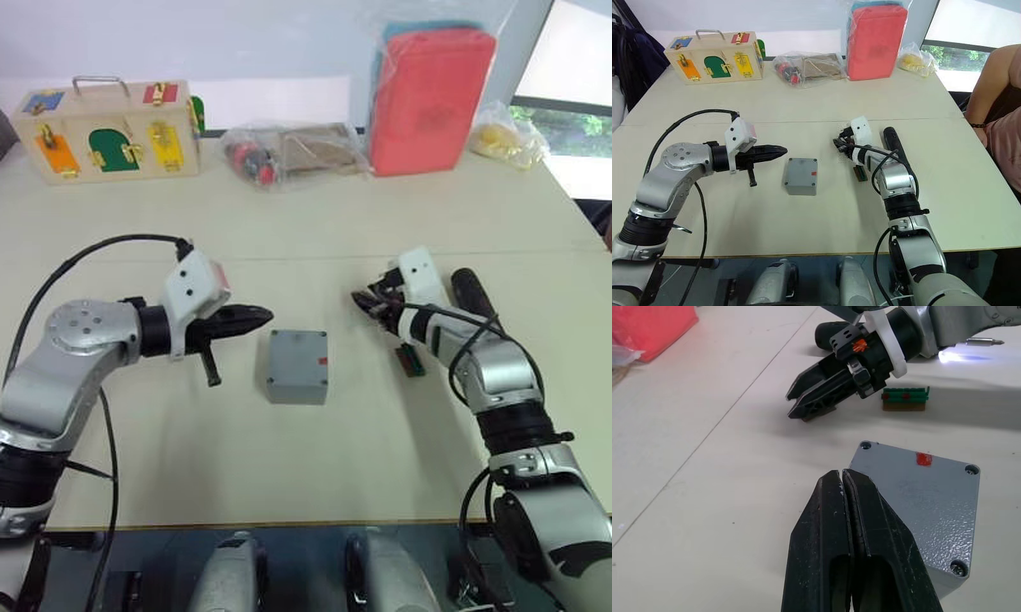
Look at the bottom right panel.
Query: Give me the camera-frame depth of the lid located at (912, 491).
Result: 14.0 centimetres.
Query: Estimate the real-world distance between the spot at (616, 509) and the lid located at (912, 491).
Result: 27.6 centimetres.
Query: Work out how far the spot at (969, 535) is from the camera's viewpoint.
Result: 12.1 centimetres.
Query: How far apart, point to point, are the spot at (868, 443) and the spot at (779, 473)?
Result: 10.1 centimetres.
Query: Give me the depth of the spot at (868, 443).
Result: 16.9 centimetres.
